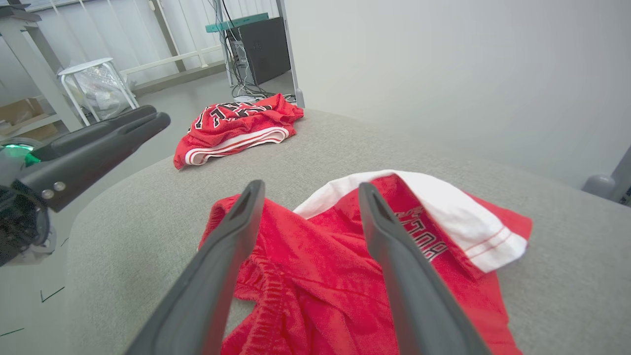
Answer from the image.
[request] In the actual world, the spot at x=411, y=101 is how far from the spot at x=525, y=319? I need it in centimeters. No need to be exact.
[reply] 59 centimeters
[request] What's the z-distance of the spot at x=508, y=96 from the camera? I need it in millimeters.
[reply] 470 millimeters
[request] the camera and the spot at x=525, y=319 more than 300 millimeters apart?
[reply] Nope
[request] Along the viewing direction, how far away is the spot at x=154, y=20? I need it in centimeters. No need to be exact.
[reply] 224 centimeters
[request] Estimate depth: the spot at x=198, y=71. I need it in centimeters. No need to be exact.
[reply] 253 centimeters
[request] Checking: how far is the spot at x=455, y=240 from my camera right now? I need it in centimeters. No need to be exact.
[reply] 16 centimeters
